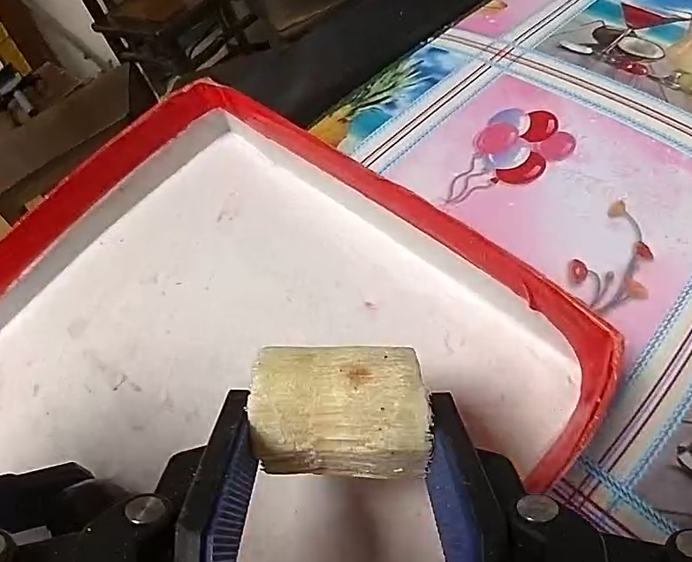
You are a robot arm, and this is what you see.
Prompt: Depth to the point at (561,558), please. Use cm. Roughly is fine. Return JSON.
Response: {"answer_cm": 7}

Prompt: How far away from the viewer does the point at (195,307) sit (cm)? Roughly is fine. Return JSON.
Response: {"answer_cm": 19}

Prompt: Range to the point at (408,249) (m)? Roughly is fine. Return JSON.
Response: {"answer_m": 0.18}

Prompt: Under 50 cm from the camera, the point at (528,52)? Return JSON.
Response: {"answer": true}

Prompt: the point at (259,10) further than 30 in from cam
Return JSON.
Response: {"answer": true}

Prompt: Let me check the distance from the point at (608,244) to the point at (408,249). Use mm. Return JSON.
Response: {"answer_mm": 71}

